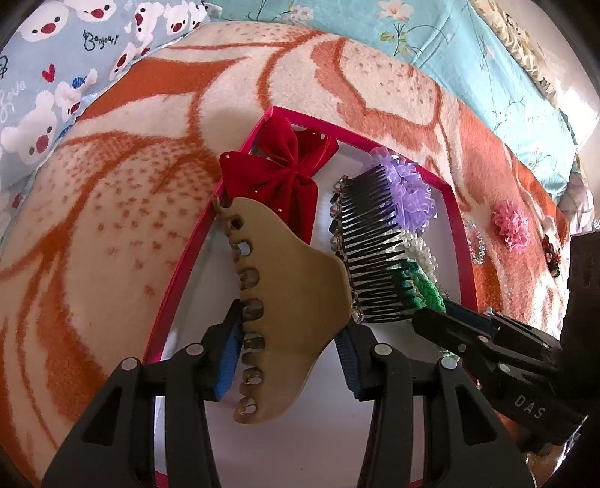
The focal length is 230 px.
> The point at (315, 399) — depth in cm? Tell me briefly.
11.0 cm.
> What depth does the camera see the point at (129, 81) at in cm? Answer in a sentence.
Its depth is about 19.7 cm.
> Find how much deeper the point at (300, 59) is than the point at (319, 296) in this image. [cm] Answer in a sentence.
The point at (300, 59) is farther by 16.6 cm.
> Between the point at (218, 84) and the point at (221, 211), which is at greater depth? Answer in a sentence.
The point at (218, 84) is the more distant one.
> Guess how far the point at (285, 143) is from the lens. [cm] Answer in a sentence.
It's roughly 17.3 cm from the lens.
